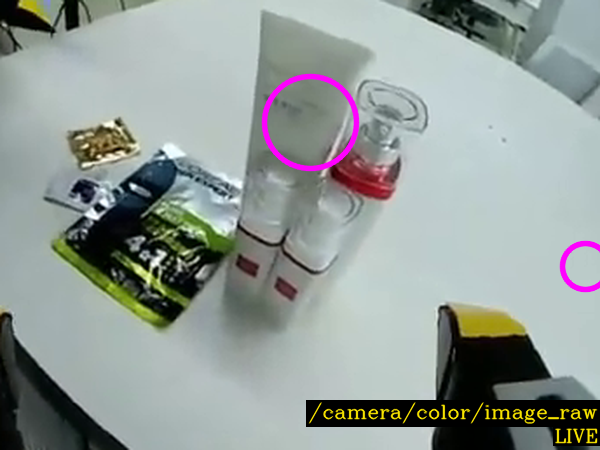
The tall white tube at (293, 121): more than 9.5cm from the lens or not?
Yes.
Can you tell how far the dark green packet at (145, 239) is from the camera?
It's 27.4cm away.
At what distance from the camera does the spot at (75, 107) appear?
35.3cm or so.
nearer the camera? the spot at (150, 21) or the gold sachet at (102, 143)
Looks like the gold sachet at (102, 143).
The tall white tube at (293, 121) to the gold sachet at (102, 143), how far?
Straight line: 24.1cm.
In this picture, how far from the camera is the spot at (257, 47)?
It's about 54.1cm away.
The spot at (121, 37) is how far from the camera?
I'd estimate 48.0cm.
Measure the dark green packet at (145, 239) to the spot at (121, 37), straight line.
About 40.4cm, straight-line.
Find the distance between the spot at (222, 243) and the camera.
It's roughly 29.2cm from the lens.
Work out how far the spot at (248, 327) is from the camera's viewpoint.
25.7cm or so.
